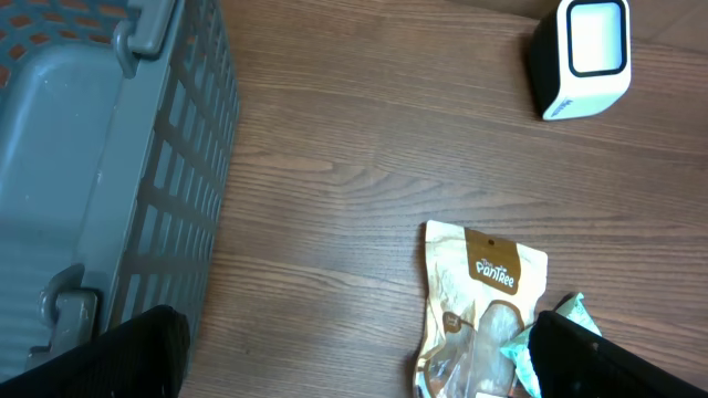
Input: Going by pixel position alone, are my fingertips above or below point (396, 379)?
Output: Above.
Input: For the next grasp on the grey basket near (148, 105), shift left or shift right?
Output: Left.
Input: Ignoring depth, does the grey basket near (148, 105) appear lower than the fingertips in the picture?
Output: No.
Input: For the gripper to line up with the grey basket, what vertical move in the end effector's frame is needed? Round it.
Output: Up 0.04 meters.
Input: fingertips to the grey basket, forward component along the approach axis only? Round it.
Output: ~0.09 meters.
